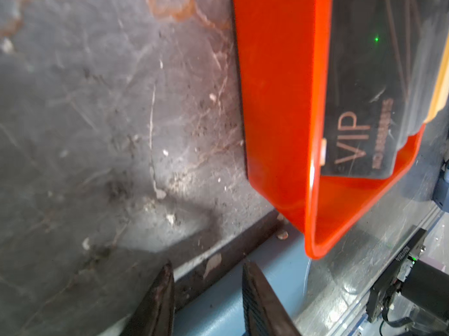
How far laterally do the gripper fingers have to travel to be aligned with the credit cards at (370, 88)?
right 5.5 centimeters
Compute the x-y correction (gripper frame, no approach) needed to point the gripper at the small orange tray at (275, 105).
right 2.3 centimeters, up 6.9 centimeters
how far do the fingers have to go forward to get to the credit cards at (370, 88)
approximately 1.2 centimeters
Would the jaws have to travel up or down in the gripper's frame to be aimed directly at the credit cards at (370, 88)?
up
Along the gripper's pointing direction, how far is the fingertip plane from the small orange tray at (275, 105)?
approximately 0.9 centimeters
